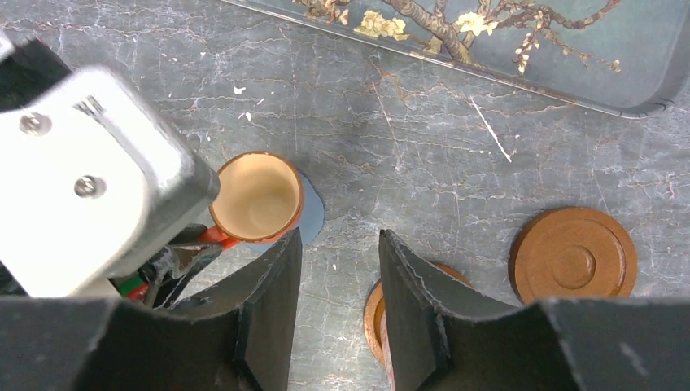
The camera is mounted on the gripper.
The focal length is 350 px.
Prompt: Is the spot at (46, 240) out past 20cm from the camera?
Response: no

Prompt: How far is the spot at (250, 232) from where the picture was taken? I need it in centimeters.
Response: 23.4cm

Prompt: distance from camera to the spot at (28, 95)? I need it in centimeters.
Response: 7.9cm

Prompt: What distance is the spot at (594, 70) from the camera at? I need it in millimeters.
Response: 306mm

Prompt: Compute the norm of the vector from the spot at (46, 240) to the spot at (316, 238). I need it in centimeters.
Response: 25.7cm

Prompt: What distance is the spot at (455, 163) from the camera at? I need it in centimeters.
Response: 31.9cm

